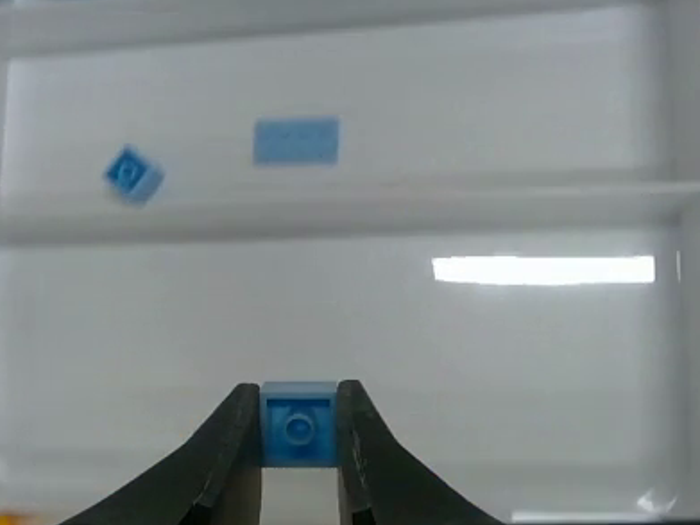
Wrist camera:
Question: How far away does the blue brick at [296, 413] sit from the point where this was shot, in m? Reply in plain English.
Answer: The blue brick at [296, 413] has a depth from the camera of 0.135 metres.

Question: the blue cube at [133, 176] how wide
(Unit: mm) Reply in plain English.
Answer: Width-wise, the blue cube at [133, 176] comes in at 19 millimetres.

